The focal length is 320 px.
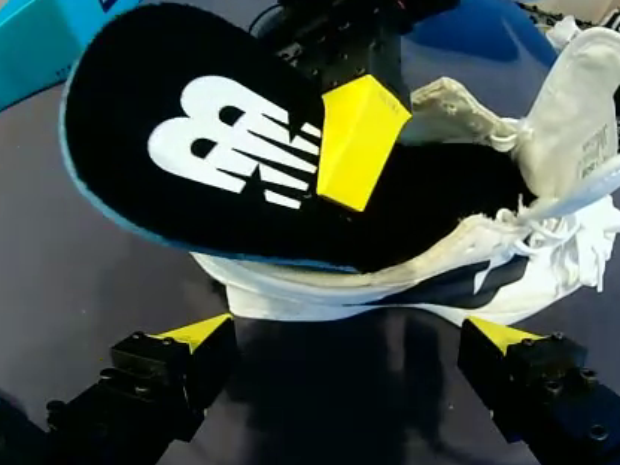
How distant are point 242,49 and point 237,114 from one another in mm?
18

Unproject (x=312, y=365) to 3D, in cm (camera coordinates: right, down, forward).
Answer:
(0.0, 8.3, 18.5)

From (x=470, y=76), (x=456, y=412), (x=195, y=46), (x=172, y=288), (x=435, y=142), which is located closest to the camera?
(x=195, y=46)

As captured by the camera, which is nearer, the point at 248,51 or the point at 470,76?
the point at 248,51

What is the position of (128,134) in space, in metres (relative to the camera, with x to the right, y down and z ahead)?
(-0.038, -0.019, 0.055)

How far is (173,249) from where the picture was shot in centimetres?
21.6

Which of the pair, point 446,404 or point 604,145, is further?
point 446,404

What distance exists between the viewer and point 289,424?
0.172m

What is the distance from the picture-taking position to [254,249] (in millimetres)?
80

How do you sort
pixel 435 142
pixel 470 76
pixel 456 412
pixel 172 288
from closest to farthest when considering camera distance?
1. pixel 435 142
2. pixel 456 412
3. pixel 172 288
4. pixel 470 76

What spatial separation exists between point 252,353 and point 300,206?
0.445ft

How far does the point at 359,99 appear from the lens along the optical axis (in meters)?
0.088

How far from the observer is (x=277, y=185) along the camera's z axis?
0.083m

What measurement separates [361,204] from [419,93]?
56mm

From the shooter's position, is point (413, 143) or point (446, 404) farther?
point (446, 404)

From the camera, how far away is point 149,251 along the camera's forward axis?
0.216 metres

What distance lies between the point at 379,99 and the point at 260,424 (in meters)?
0.191

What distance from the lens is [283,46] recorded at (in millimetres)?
144

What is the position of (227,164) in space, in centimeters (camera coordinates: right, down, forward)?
(-2.0, -1.6, 7.2)

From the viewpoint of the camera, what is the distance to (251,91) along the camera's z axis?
75mm

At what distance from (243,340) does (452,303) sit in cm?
12.8

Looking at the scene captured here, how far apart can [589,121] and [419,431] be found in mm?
195

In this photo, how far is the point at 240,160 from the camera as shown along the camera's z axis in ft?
0.244
